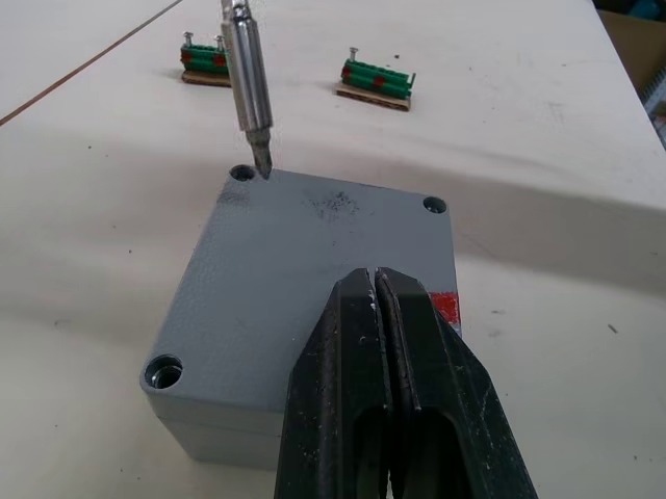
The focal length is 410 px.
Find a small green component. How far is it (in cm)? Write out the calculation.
Pixel: (198, 57)
Endpoints: (203, 71), (206, 45)
Span in pixels = sqrt((206 - 203)^2 + (71 - 45)^2) = 26 px
True span ≈ 1.6 cm
Distance from the camera = focal length * true span / span in pixels = 410 * 1.6 / 26 = 25.2 cm
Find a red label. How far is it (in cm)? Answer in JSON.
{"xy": [444, 301], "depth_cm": 10.4}
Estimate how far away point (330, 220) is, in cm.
12.1
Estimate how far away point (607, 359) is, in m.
0.16
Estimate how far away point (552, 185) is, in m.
0.24
